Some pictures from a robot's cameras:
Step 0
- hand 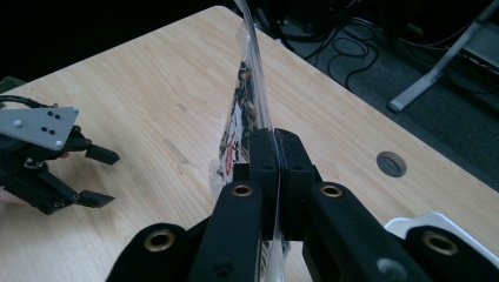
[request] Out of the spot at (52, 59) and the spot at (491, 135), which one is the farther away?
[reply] The spot at (491, 135)
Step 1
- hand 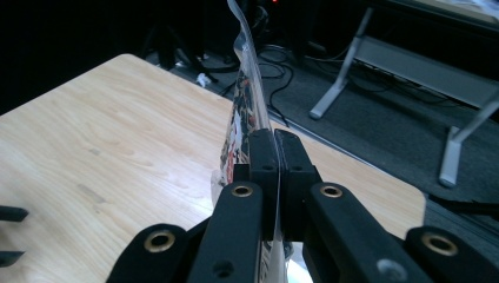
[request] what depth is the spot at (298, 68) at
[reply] Around 182.4 cm
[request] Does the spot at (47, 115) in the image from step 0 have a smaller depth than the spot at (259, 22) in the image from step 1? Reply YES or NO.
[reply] YES
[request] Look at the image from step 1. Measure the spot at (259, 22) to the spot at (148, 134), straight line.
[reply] Around 155.5 cm
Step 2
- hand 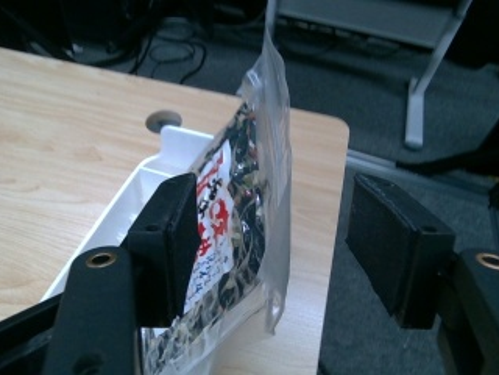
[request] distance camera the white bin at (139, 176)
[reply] Around 33.9 cm
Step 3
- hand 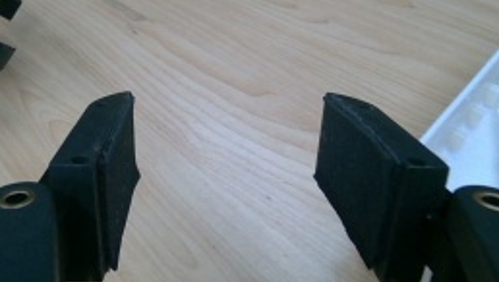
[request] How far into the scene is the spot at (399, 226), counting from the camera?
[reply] Around 8.3 cm
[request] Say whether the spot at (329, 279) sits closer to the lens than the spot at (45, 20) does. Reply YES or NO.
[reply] YES
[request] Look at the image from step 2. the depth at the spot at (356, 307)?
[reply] Around 97.6 cm
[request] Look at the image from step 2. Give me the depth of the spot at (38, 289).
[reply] Around 31.1 cm
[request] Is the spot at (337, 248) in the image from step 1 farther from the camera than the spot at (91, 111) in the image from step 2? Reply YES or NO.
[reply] NO
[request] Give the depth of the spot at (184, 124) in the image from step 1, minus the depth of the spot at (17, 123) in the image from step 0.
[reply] 30.6 cm
